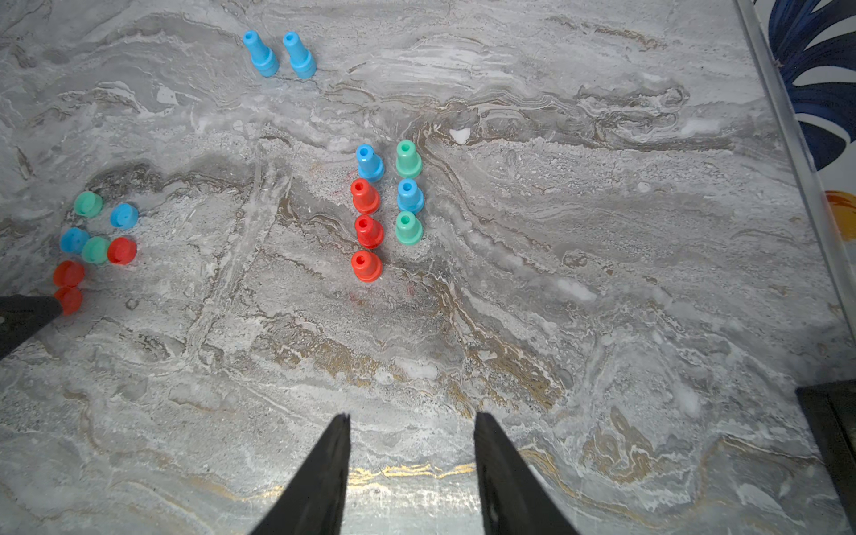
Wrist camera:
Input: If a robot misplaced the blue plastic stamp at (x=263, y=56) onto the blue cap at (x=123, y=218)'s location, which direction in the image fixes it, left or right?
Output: Right.
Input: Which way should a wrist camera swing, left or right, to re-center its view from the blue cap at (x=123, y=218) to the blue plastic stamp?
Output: Right.
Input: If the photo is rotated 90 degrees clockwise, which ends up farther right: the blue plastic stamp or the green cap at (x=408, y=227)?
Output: The blue plastic stamp.
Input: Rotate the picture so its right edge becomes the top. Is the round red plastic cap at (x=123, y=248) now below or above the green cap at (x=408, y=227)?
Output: Below.
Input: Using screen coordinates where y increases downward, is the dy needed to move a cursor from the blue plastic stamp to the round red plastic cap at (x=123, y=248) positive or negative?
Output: Positive.
